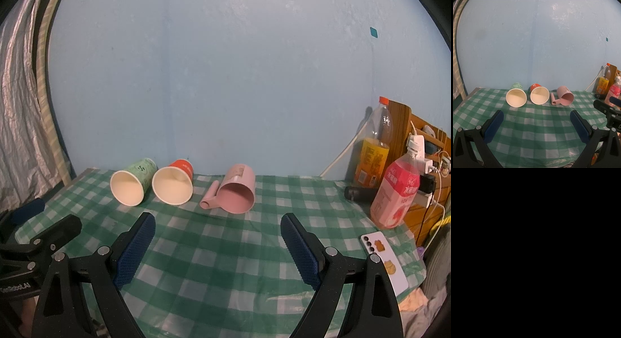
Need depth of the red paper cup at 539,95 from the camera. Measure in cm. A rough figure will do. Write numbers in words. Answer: forty-one centimetres
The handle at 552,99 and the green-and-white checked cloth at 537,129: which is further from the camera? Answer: the handle
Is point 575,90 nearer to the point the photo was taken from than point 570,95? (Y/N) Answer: N
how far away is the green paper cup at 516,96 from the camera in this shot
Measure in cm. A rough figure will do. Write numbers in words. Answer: thirty-seven centimetres
